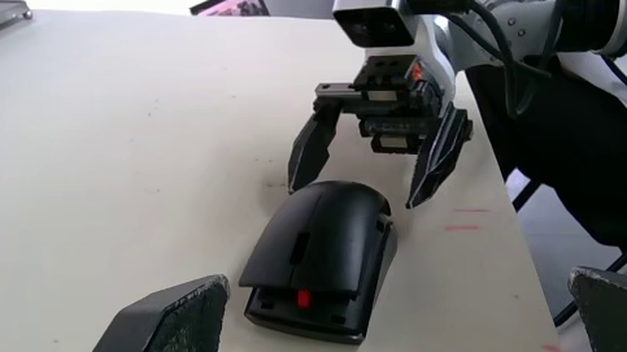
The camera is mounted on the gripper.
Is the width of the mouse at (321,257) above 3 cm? Yes
